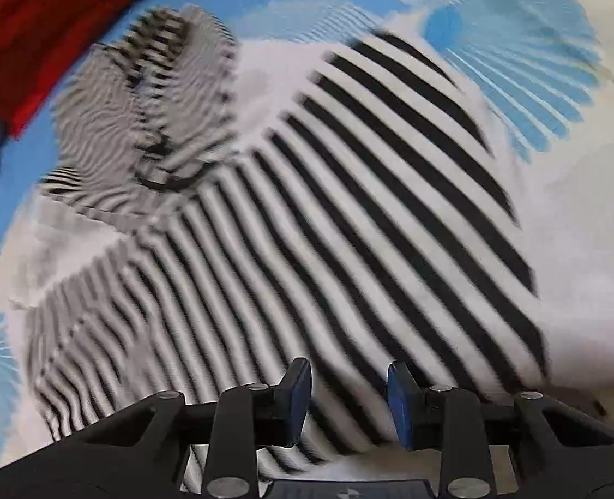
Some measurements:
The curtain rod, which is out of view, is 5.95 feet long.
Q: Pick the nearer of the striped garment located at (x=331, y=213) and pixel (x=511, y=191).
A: pixel (x=511, y=191)
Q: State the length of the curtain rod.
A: The curtain rod is 5.95 feet long.
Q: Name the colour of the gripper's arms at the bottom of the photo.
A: Black.
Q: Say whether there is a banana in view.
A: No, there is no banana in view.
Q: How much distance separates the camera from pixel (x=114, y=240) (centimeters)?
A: 30.7 cm
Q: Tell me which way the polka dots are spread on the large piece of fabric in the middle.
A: It has stripes, not polka dots.
